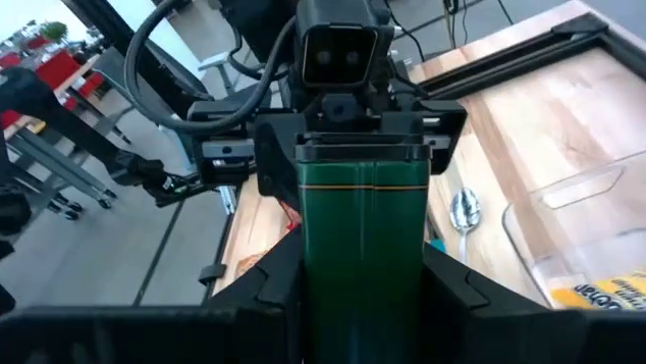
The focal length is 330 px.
What's the difference between how far point 141,299 is and how far the tin near 364,244 is from the camera? Reply in plain English. Answer: Point 141,299 is more remote from the camera than the tin near 364,244 by 75.6in.
Which is the more faraway one, point 275,295 or point 146,145? Reply in plain English. Answer: Of point 275,295 and point 146,145, the more remote from the camera is point 146,145.
Please tell me the depth of point 519,125 as seen from the camera. Reply in plain English. Answer: Seen from the camera, point 519,125 lies at a depth of 20.4in.
Does point 45,222 lie beyond 70in of the camera? Write 1 for yes and 0 for no. Answer: 1
i need the depth for point 462,242
Reply in plain English. Answer: Point 462,242 lies at roughly 17.1in from the camera.
Find the distance between point 633,68 and the camera. Reply in plain English. Answer: Measured from the camera, point 633,68 is 19.1in away.
